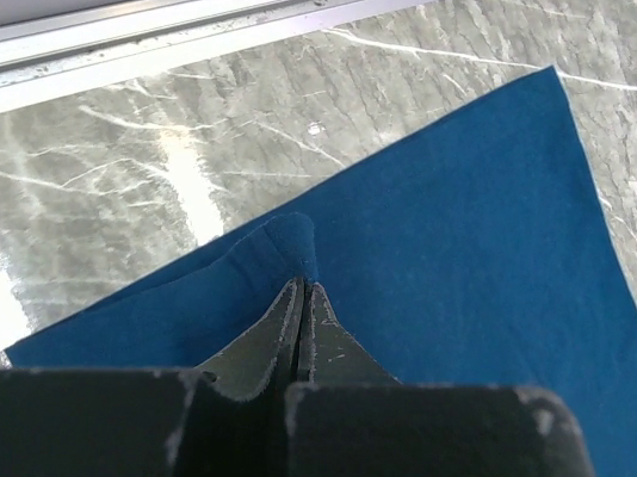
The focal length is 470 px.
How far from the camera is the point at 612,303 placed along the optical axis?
303 mm

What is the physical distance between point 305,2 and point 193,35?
0.06 metres

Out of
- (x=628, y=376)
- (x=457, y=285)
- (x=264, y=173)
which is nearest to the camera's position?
(x=264, y=173)

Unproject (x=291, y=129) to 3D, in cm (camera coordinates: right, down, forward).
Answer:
(-1.3, -5.4, 23.1)

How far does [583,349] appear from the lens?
293 mm

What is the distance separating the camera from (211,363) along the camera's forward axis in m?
0.08

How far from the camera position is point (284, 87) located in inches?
9.11

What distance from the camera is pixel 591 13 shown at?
1.016 ft

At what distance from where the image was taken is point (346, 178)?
24.0 centimetres

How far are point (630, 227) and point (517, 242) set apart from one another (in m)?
0.10

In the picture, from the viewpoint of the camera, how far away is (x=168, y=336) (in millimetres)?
202

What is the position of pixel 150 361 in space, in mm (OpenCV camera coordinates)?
(-71, 52, 198)

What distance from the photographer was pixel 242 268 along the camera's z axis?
0.694ft

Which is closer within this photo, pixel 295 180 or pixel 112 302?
pixel 112 302

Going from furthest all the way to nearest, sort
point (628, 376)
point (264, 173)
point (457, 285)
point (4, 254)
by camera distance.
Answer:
1. point (628, 376)
2. point (457, 285)
3. point (264, 173)
4. point (4, 254)

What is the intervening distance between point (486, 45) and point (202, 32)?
166 mm

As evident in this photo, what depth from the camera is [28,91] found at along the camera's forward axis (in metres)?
0.20

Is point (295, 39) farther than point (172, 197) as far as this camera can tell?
Yes

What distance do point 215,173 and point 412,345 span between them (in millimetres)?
135

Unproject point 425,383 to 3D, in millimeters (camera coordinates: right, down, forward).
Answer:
(57, 77, 248)

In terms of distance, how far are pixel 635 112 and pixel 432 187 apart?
0.595ft

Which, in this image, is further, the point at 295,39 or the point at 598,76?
the point at 598,76

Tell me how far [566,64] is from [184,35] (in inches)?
9.41
